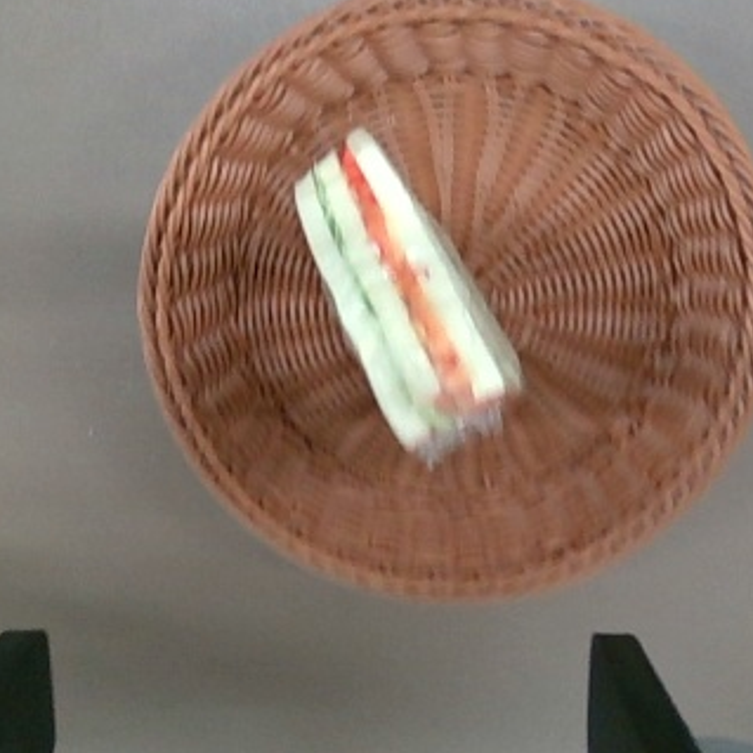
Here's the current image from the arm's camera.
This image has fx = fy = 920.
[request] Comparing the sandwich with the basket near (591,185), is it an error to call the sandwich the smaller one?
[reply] no
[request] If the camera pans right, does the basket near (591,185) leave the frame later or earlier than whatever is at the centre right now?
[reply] later
